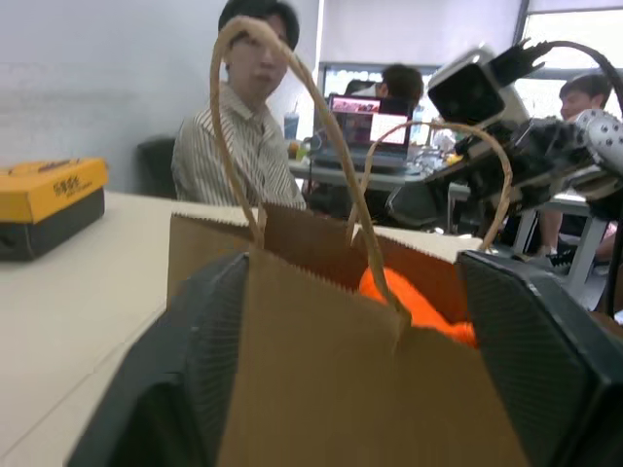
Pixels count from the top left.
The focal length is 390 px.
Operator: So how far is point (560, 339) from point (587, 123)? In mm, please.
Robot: 306mm.
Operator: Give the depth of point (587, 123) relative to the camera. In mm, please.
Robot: 292mm.
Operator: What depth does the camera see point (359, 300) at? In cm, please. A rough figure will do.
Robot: 14cm.
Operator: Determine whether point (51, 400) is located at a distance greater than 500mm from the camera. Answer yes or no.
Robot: No.
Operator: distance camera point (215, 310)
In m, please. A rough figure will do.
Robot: 0.07m.
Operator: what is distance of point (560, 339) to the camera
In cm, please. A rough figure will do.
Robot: 6cm.
